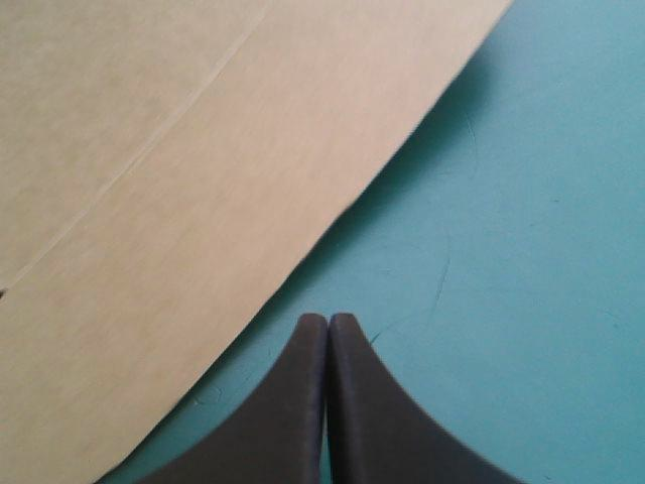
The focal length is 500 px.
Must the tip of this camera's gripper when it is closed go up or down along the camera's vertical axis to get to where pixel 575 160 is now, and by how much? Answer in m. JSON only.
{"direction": "up", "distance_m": 0.061}

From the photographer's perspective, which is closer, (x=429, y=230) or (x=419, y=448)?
(x=419, y=448)

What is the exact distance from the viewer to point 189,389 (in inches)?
8.40

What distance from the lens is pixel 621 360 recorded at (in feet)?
0.696

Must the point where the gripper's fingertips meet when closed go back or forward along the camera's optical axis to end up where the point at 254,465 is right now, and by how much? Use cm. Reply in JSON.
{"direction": "back", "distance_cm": 6.1}

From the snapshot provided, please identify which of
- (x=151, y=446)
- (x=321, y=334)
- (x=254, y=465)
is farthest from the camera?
(x=151, y=446)

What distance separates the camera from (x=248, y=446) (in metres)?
0.067

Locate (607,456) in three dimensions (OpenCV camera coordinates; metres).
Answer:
(0.113, 0.094, 0.198)

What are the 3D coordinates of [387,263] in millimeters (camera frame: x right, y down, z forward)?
(31, 21, 232)

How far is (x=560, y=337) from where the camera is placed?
0.217 meters

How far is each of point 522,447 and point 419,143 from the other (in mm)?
144

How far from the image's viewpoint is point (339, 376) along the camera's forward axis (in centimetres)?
9.1

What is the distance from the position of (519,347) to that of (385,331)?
2.29 inches

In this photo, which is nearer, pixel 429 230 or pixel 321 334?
pixel 321 334

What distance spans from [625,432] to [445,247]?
0.102 m

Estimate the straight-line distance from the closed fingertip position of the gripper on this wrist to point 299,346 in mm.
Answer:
24

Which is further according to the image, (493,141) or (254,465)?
(493,141)

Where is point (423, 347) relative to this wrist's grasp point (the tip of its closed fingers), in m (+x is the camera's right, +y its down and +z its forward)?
(0.043, 0.023, 0.092)

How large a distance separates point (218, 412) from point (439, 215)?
13.4 centimetres

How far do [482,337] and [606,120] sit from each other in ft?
0.438

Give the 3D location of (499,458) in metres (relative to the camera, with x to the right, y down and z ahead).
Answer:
(0.070, 0.095, 0.199)

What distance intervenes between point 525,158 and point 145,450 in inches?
8.66

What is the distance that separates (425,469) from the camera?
0.062m

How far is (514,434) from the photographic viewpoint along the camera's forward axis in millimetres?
202

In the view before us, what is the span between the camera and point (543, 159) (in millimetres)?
252

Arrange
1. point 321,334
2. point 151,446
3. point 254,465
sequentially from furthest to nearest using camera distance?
point 151,446 > point 321,334 > point 254,465

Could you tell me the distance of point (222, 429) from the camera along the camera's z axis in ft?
0.237
